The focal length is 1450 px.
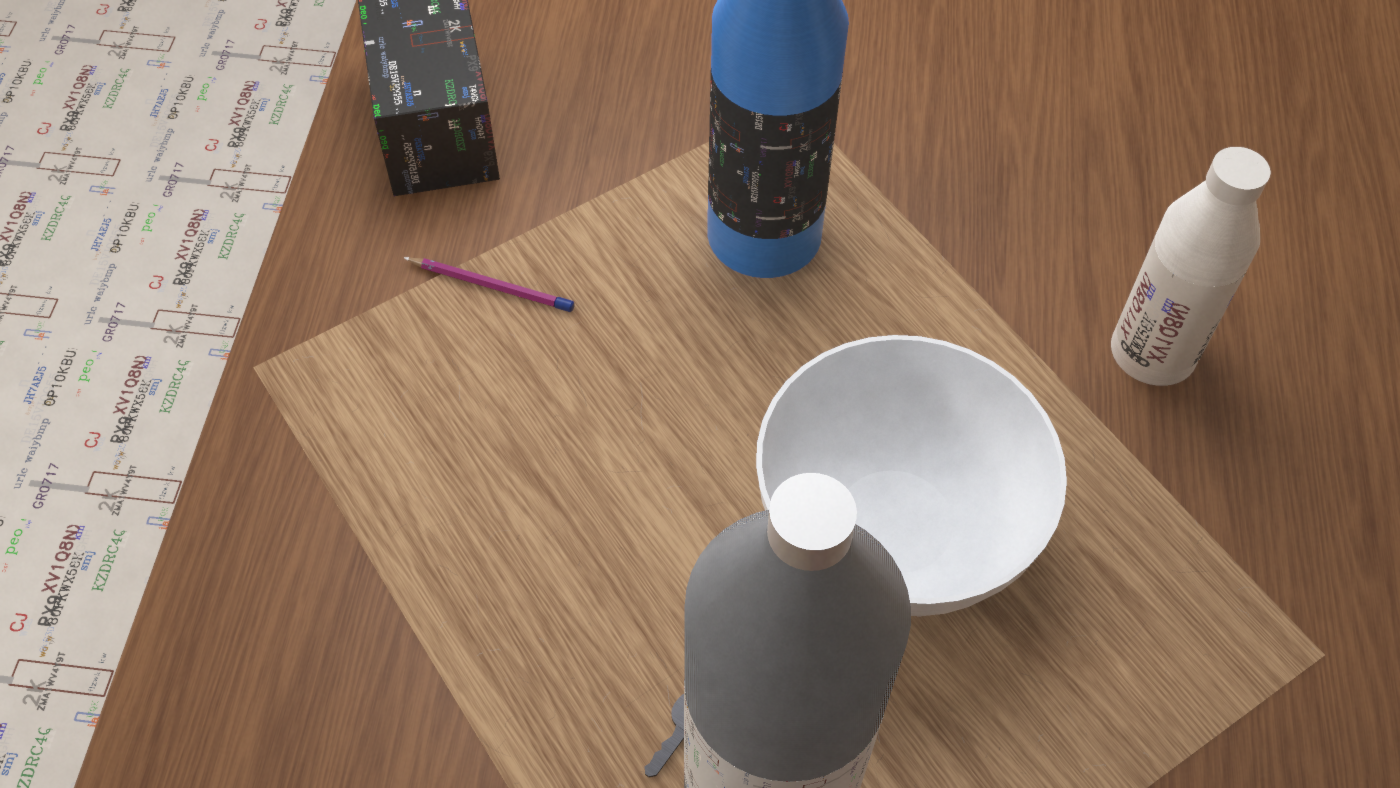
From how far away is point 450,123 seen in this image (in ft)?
3.059

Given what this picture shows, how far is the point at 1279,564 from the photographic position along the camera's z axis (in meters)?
0.836

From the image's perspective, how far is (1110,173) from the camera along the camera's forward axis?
0.996 meters

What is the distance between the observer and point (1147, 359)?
2.903ft

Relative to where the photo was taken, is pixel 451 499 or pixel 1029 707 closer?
pixel 1029 707

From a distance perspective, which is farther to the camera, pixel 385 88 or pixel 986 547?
pixel 385 88

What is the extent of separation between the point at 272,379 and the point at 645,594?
0.274m

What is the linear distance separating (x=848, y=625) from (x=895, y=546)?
1.030 feet

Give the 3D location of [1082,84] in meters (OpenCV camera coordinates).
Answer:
(0.274, -0.222, 1.041)

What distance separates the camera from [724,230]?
3.023 feet

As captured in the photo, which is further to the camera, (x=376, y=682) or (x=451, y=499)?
(x=451, y=499)

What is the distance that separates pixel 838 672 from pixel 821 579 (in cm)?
4.5

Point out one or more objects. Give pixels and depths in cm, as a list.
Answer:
- bottle [1192, 271]: 81.0 cm

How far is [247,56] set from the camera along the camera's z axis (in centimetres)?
188.8

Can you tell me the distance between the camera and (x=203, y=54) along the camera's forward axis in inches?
74.38

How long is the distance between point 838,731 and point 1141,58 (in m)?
0.673

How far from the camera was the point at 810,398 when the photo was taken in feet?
2.750

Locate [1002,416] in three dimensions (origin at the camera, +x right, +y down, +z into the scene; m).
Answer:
(0.173, 0.013, 0.834)
